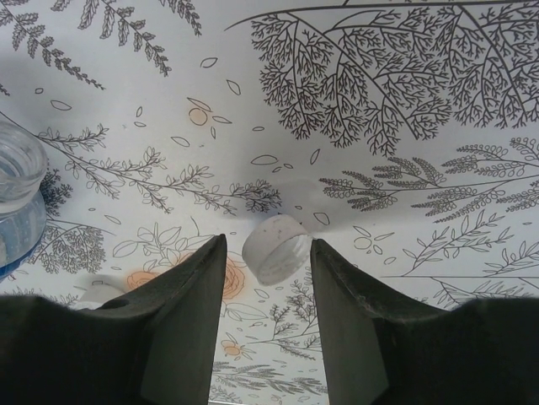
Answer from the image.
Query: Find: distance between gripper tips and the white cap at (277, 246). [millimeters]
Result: The fingertips are 10 mm from the white cap at (277, 246).
